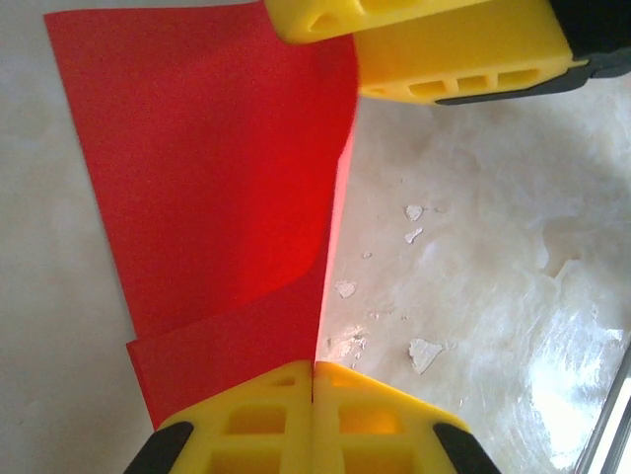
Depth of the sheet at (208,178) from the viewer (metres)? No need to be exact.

0.12 m

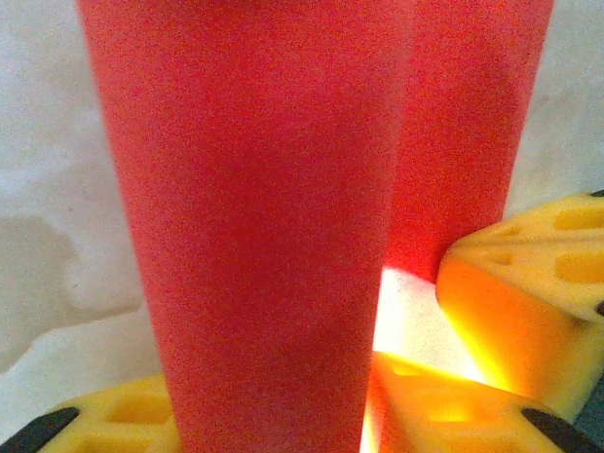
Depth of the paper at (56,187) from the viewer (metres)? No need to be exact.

0.06 m

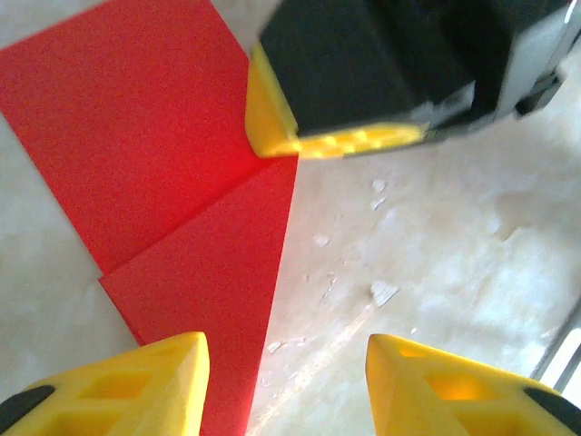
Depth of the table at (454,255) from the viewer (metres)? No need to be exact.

0.21 m

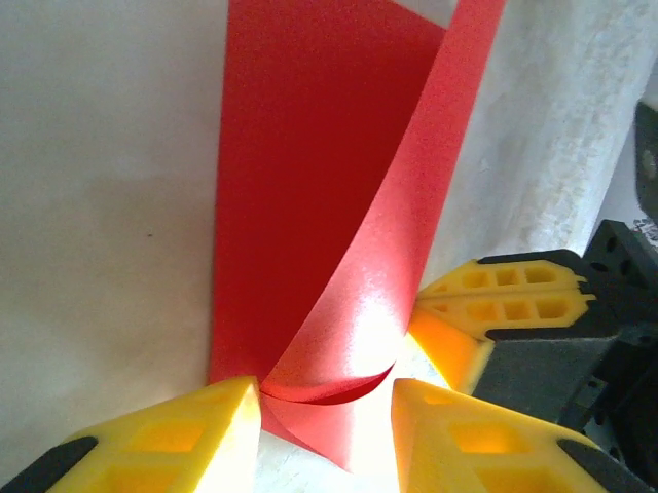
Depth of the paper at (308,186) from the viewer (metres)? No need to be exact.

0.10 m

